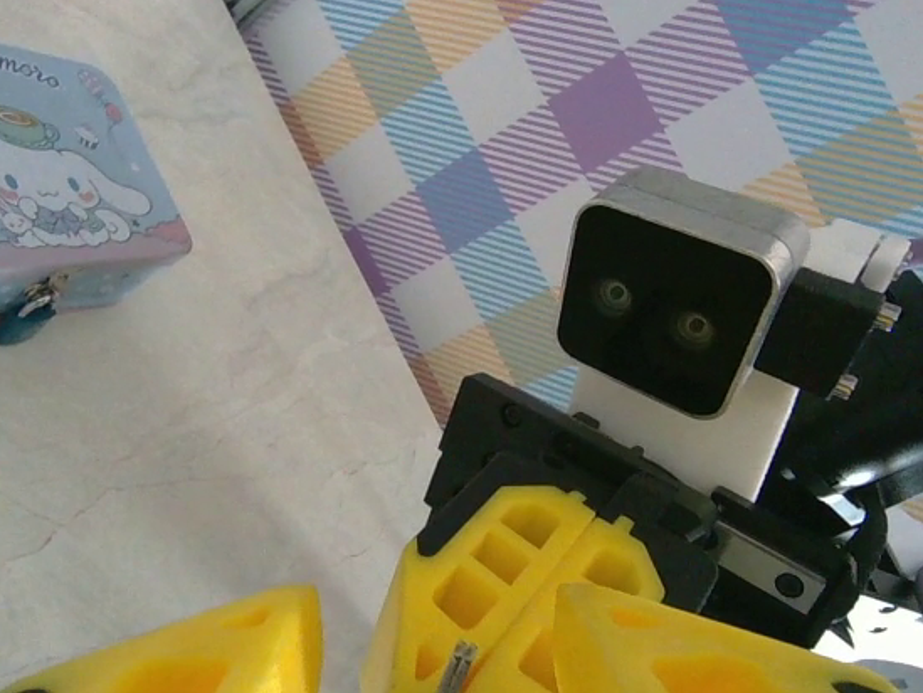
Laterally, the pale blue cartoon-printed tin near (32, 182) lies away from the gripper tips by 20.0 centimeters left.
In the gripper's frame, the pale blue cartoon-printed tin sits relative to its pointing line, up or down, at 1.3 centimeters up.
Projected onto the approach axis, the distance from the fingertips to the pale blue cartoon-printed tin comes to 26.8 centimeters.
